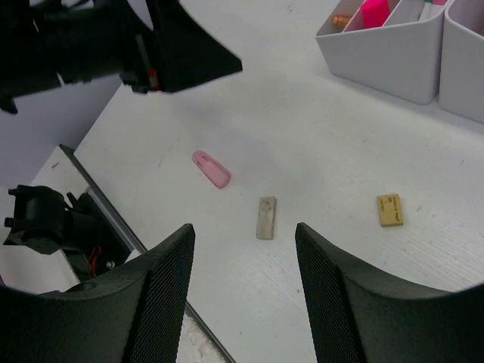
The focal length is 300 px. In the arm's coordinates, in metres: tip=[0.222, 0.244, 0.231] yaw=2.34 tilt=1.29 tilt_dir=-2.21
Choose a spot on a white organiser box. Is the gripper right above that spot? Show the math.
White organiser box: at (392, 58)
Where the gripper would land: (342, 266)
Gap right in the picture ~ 0.089 m
Gap up in the picture ~ 0.194 m
Picture right, in the arm's axes = (cos(yaw), sin(yaw)) = (cos(2.34), sin(2.34)) = (-0.696, 0.718)
Picture up, in the arm's axes = (-sin(yaw), cos(yaw)) = (-0.718, -0.696)
Move = gap right * picture right + gap up * picture up = 0.089 * (-0.696, 0.718) + 0.194 * (-0.718, -0.696) = (-0.201, -0.071) m
Target = tip + move = (0.222, 0.244) + (-0.201, -0.071) = (0.021, 0.173) m
Length of the move = sqrt((-0.201)**2 + (-0.071)**2) = 0.213 m
Lined up (within 0.02 m)? 0.213 >= 0.02, so no
